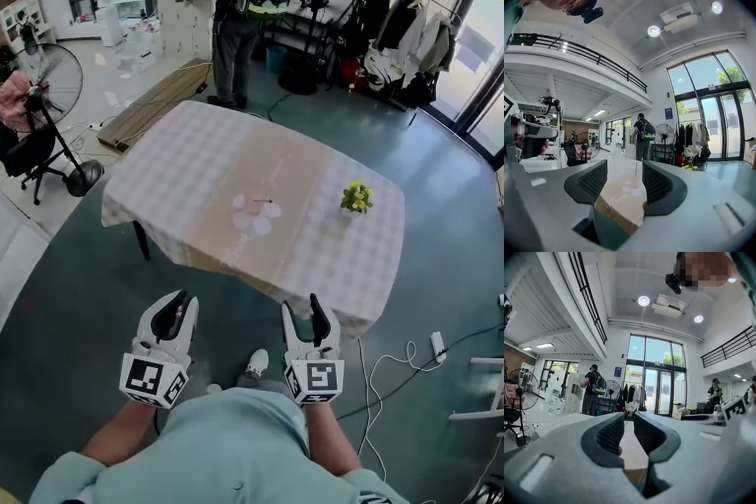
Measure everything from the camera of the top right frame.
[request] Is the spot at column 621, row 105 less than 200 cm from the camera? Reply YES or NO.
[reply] NO
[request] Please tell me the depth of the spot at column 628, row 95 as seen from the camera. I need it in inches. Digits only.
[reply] 90.1
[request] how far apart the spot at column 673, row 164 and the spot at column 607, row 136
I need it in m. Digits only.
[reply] 5.005
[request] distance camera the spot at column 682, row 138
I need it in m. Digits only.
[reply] 2.197
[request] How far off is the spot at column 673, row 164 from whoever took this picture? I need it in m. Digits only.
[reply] 2.166
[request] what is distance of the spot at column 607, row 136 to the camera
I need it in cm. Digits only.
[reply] 587.7
